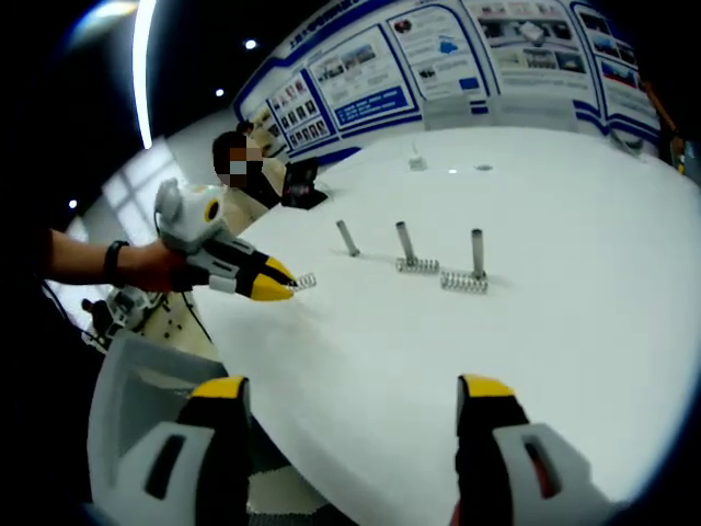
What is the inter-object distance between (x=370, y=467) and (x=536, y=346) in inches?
6.39

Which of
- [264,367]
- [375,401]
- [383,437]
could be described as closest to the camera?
[383,437]

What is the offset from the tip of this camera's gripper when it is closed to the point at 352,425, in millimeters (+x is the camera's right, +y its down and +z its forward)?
(-5, 64, 32)

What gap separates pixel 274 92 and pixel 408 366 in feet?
12.73

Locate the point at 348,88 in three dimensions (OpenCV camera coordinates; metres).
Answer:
(-0.056, -2.057, 1.981)

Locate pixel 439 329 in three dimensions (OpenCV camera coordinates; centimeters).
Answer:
(7.9, 5.3, 19.7)

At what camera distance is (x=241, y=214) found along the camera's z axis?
3.121ft

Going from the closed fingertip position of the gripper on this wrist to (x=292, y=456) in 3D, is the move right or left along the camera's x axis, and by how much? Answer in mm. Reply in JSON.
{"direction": "left", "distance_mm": 57}

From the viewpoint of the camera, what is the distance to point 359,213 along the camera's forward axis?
44.9cm

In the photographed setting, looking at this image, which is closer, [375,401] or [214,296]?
[375,401]

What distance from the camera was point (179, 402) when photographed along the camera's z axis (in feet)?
0.57

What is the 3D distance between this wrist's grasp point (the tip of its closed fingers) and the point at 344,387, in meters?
0.08

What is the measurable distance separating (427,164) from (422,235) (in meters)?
0.33

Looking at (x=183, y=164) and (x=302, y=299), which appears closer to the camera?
(x=302, y=299)

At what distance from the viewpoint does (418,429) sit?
5.39 inches

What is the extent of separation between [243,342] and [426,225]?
0.32 m

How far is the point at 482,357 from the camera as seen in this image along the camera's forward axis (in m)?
0.16

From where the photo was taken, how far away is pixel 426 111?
5.146 feet

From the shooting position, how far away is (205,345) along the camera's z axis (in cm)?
157.5

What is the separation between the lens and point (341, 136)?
8.541 feet

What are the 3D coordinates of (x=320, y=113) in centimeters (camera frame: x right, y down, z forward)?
(-43.7, -206.7, 247.5)

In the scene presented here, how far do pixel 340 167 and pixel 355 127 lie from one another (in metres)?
1.99

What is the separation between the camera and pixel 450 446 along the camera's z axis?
116 mm

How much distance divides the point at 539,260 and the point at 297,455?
1.028 ft

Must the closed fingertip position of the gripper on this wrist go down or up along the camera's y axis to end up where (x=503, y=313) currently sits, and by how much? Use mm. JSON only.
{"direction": "up", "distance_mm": 23}

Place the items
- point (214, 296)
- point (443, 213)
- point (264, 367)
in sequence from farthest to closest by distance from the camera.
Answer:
point (214, 296) > point (443, 213) > point (264, 367)
